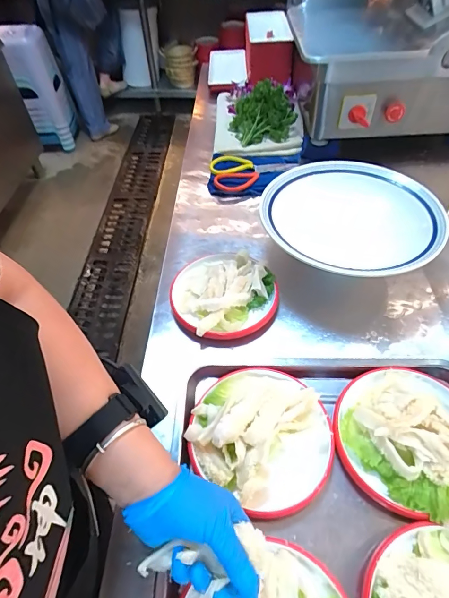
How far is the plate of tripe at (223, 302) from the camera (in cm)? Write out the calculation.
Edges: (169, 296), (279, 296)
Actual size: about 17.8 cm
Apparent size = 279 - 169 = 110 px
Focal length: about 370 px
Depth = focal length * actual size / apparent size = 370 * 17.8 / 110 = 59.9 cm
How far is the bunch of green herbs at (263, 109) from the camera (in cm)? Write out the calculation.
Edges: (229, 113), (297, 113)
Actual size: about 16.6 cm
Apparent size = 297 - 229 = 68 px
Depth = focal length * actual size / apparent size = 370 * 16.6 / 68 = 90.3 cm
